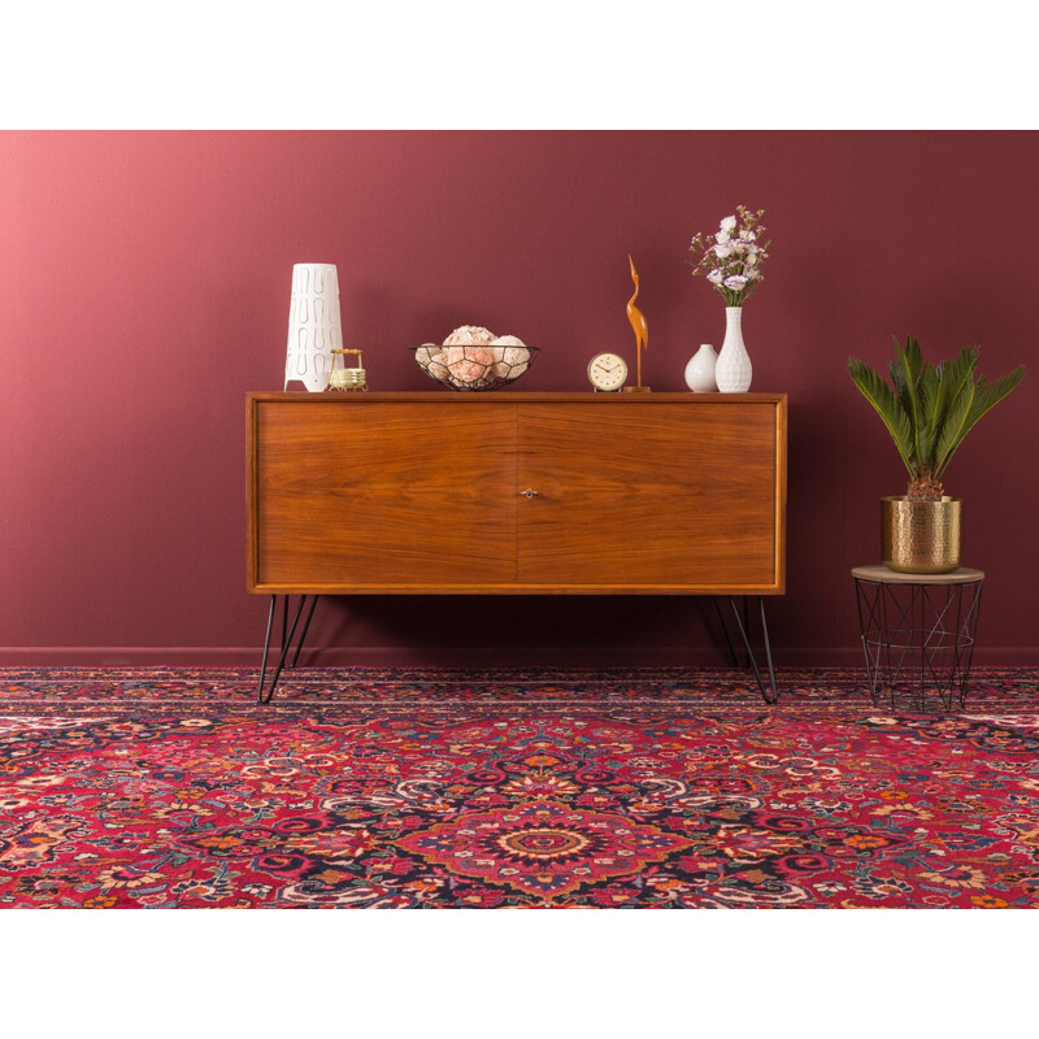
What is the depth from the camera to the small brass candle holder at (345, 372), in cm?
352.3
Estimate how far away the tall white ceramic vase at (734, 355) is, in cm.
359.0
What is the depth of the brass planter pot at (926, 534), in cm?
339.3
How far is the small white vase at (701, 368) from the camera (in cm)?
365.2
